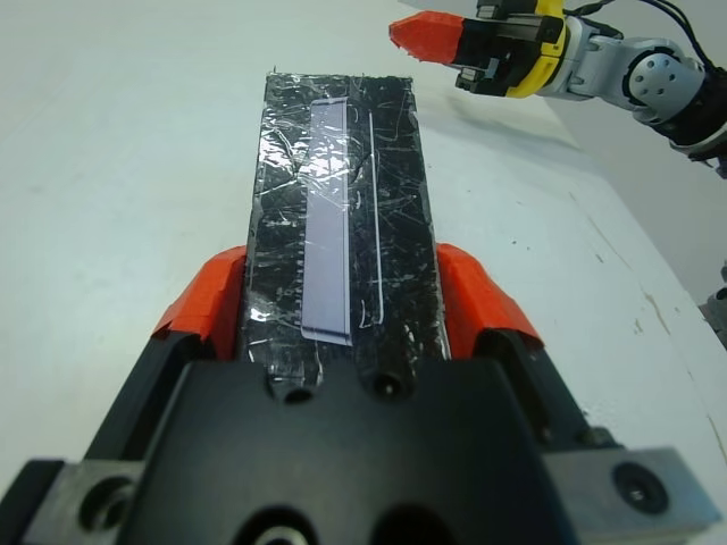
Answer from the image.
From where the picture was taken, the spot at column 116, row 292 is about 11 cm away.
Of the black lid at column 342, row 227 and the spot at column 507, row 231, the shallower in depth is the black lid at column 342, row 227.
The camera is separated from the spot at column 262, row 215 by 11 cm.
